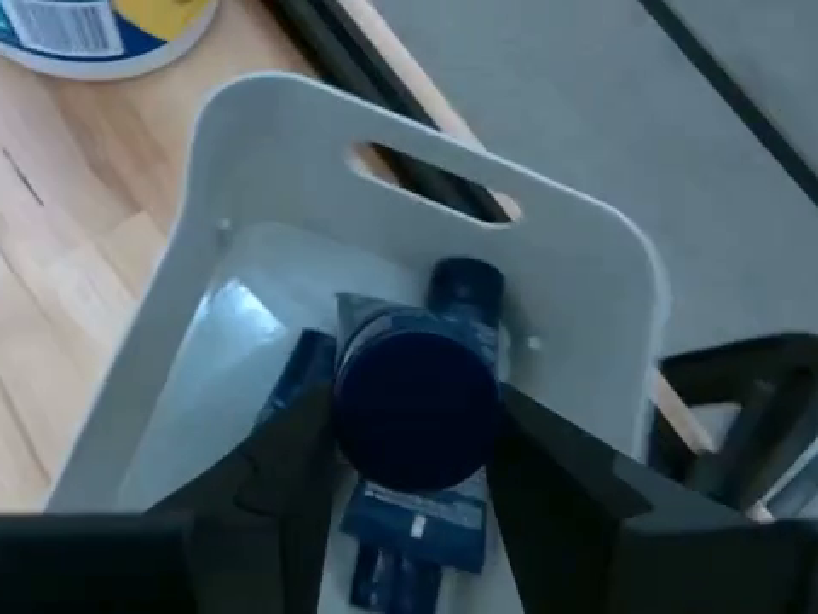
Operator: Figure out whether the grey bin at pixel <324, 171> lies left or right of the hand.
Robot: left
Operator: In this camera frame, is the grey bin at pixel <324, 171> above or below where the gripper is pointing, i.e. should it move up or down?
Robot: up
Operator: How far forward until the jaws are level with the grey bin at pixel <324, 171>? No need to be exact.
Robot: 9 cm
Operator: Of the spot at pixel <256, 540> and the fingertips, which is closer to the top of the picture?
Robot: the fingertips
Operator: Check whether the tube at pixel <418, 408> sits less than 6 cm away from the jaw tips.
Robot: yep
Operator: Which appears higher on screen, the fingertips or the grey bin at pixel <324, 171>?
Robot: the grey bin at pixel <324, 171>
